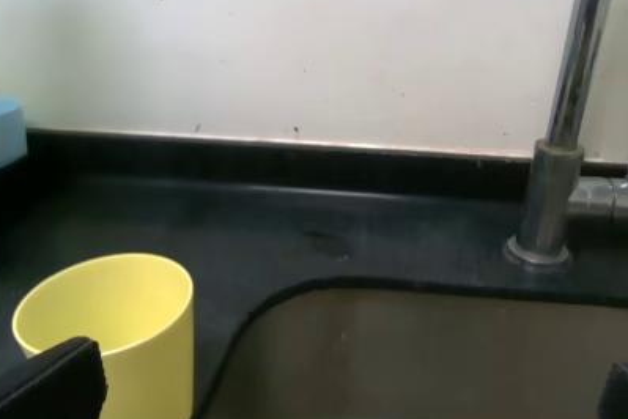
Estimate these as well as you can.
**Question:** How far do the arm's fingertips sit from the yellow cup at pixel (118, 300)?
**Answer:** 220 millimetres

**Question:** The faucet at pixel (565, 192) - right of the hand or not? True or false?
**Answer:** true

**Question:** How far forward of the tool tip is the faucet at pixel (565, 192), along the tool axis?
**Answer:** 288 millimetres

